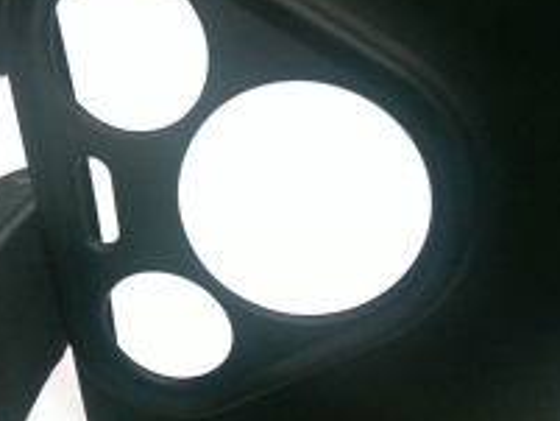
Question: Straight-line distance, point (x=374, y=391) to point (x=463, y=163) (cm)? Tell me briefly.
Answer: Close to 3.1 cm.

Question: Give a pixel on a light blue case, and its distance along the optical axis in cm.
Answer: There isn't a light blue case in this view.

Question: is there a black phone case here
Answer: Yep.

